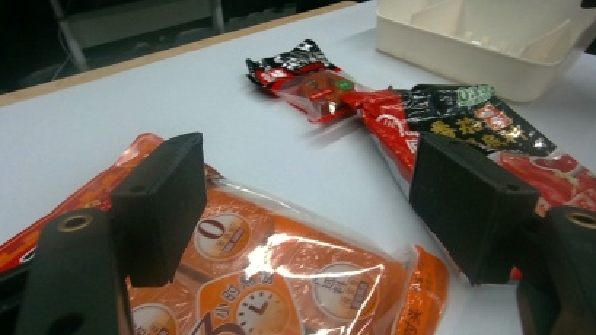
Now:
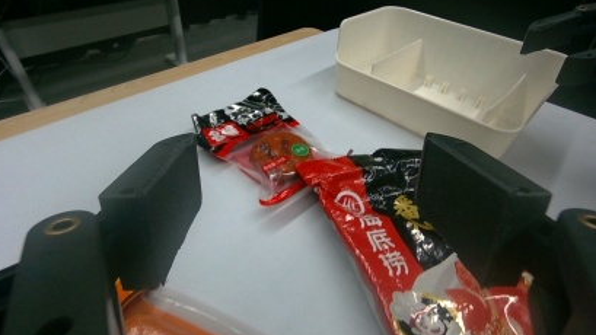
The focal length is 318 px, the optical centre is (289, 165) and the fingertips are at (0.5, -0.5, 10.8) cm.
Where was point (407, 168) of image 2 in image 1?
[445, 98]
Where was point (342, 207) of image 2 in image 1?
[382, 125]
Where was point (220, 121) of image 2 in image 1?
[270, 67]
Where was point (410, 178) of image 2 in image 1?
[448, 107]
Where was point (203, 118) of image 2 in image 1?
[255, 64]
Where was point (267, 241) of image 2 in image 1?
[315, 154]
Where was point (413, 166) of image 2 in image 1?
[451, 97]
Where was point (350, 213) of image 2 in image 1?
[390, 128]
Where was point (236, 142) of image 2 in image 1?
[286, 80]
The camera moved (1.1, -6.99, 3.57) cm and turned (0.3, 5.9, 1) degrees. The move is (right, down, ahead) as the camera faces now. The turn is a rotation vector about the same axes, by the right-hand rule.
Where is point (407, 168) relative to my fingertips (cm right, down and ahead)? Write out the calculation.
In image 1: (445, 98)
Lens distortion: small
Without the rotation = (445, 98) rotated by (-0.3, -5.9, -1) degrees = (405, 100)
Shift in y = 100 - 168 = -68 px
Pixels from centre = 100 - 165 = -65 px
Depth = (focal length * move down - pixels from centre * move ahead) / shift = (318 * (-6.99) - (-65) * 3.57) / (-68) = (-2222.82 - (-232.05)) / (-68) = -1990.77 / (-68) = 29.3 cm
Right of the camera = (x - centre x) * depth / focal length = (407 - 289) * 29.3 / 318 = 10.9 cm
Down from the camera = (y - centre y) * depth / focal length = (168 - 165) * 29.3 / 318 = 0.3 cm
Offset = (right, down, depth) - fingertips = (10.9, 0.3, 29.3) - (0.5, -0.5, 10.8) = (10.4, 0.8, 18.5) cm
Between the fingers? no
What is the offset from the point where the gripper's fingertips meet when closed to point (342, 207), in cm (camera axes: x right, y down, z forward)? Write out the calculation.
In image 1: (382, 125)
Lens distortion: small
Without the rotation = (382, 125) rotated by (-0.3, -5.9, -1) degrees = (347, 126)
Shift in y = 126 - 207 = -81 px
Pixels from centre = 126 - 165 = -39 px
Depth = (focal length * move down - pixels from centre * move ahead) / shift = (318 * (-6.99) - (-39) * 3.57) / (-81) = (-2222.82 - (-139.23)) / (-81) = -2083.59 / (-81) = 25.7 cm
Right of the camera = (x - centre x) * depth / focal length = (342 - 289) * 25.7 / 318 = 4.3 cm
Down from the camera = (y - centre y) * depth / focal length = (207 - 165) * 25.7 / 318 = 3.4 cm
Offset = (right, down, depth) - fingertips = (4.3, 3.4, 25.7) - (0.5, -0.5, 10.8) = (3.8, 3.9, 14.9) cm
Between the fingers? no
